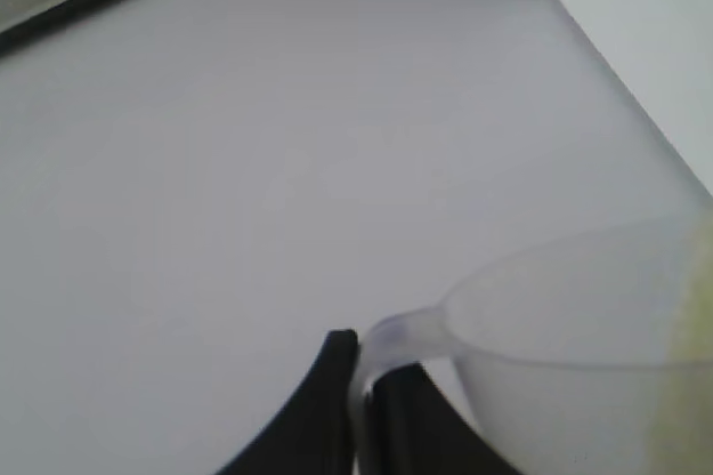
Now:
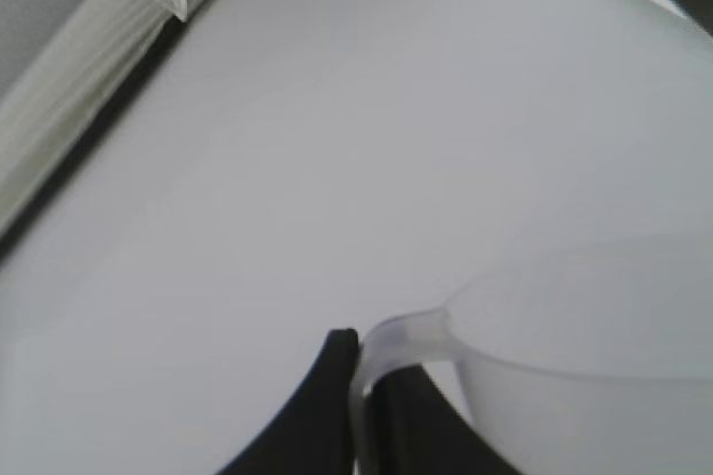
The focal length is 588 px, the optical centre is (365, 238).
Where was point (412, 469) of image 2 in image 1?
on the gripper
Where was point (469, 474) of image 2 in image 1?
on the gripper
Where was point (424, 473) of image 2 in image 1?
on the gripper
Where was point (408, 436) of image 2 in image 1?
on the gripper
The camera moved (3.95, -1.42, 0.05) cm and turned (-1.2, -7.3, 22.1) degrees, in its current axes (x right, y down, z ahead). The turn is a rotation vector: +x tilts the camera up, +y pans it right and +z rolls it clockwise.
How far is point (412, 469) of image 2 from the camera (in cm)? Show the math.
In image 1: it moves with the camera, so can't triangulate
Depth by eye ≈ 7.3 cm
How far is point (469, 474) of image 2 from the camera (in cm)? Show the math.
In image 1: it moves with the camera, so can't triangulate
Depth by eye ≈ 7.2 cm
